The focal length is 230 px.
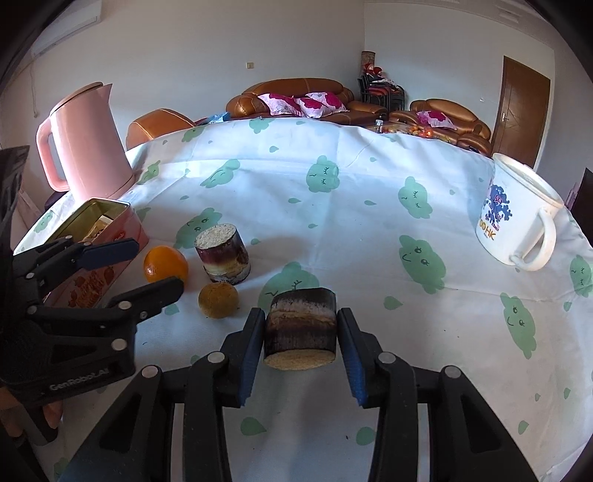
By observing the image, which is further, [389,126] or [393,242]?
[389,126]

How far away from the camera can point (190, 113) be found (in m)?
1.921

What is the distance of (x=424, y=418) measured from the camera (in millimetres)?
90

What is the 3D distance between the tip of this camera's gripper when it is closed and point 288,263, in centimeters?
6.1

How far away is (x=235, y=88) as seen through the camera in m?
2.086

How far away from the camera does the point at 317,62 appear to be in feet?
8.203

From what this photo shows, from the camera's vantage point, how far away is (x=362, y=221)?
21.9cm

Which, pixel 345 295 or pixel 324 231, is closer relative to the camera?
pixel 345 295

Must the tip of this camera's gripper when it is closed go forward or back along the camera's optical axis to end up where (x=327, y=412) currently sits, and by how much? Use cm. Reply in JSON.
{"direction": "back", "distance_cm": 2.7}

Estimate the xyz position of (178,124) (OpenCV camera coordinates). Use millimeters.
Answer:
(-692, -753, 1015)

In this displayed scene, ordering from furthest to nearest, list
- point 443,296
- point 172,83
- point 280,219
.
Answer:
point 172,83
point 280,219
point 443,296

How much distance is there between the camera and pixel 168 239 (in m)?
0.209

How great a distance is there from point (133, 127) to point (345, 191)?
1.528 meters

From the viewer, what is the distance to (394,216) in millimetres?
226

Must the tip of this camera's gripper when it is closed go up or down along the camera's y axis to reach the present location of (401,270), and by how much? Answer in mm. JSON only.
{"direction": "up", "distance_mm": 24}

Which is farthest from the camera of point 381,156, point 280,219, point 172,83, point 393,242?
point 172,83

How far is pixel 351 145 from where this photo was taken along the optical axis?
27.6 cm

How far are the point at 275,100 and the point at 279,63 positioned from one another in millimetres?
929

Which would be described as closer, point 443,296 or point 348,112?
point 443,296

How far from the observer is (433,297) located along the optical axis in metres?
0.151

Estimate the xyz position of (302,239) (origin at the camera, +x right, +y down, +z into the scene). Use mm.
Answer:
(3, -14, 202)

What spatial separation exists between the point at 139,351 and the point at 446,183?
1.203ft

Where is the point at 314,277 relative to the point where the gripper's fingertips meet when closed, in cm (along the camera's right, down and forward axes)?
(1.0, -2.0, 4.2)

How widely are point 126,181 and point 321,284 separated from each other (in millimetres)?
402

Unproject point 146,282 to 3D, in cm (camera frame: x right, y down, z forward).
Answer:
(-13.7, 2.4, 17.0)

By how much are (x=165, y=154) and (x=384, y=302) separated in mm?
422

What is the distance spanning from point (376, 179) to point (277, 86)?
2.755m
